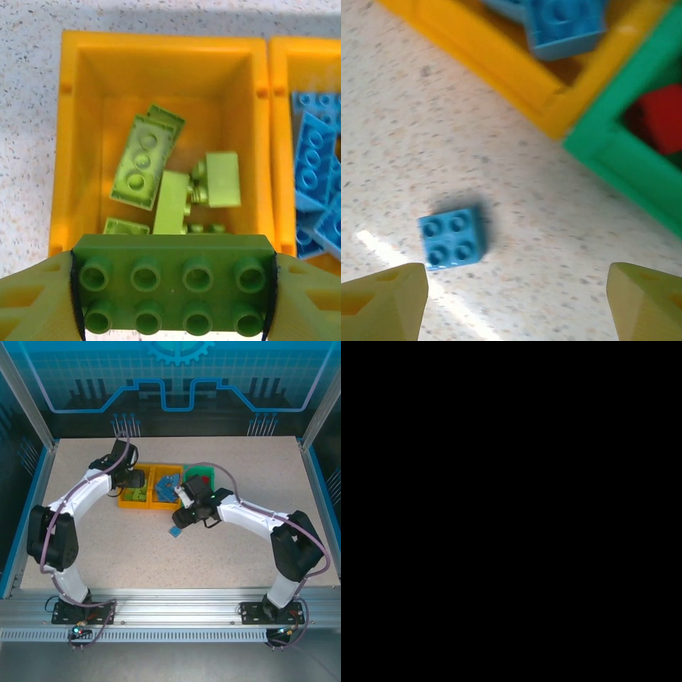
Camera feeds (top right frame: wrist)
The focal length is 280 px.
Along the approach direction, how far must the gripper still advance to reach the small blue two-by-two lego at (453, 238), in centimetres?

5.8 centimetres

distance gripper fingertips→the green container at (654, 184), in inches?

3.1 inches

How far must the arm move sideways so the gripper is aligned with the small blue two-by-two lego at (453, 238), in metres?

Left 0.036 metres

